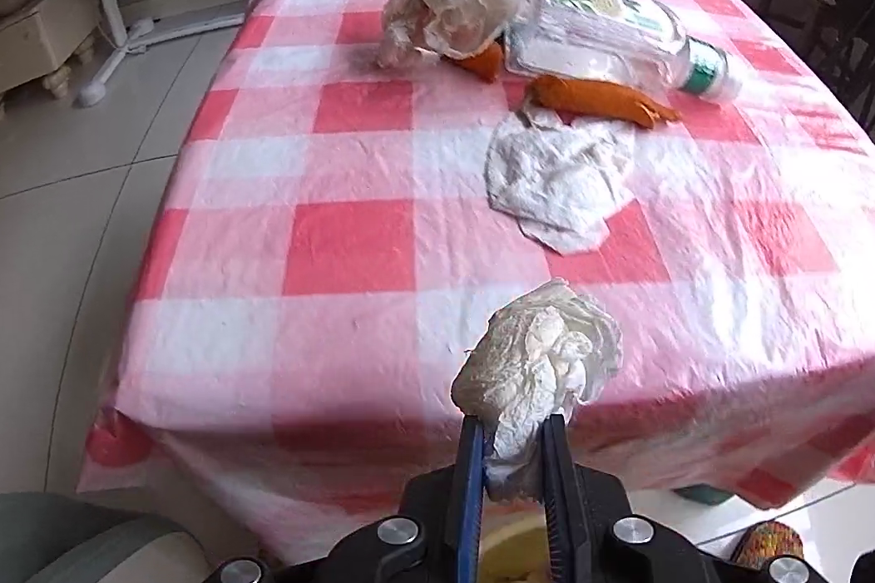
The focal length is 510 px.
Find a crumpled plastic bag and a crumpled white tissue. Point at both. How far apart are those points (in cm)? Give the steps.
Crumpled plastic bag: at (445, 11), depth ≈ 26.8 cm
Crumpled white tissue: at (540, 362), depth ≈ 12.6 cm
Offset in the image plane ≈ 19.3 cm
Depth offset = 26.8 - 12.6 = 14.2 cm
Total distance = √(offset in the image plane² + depth offset²) = √(19.3² + 14.2²) = 24.0 cm
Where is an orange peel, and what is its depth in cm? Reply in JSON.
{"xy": [598, 94], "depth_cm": 27.7}
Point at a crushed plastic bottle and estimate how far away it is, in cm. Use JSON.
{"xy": [611, 33], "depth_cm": 25.9}
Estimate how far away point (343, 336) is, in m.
0.189
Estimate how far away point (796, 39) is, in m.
1.256
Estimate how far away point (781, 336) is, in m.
0.213
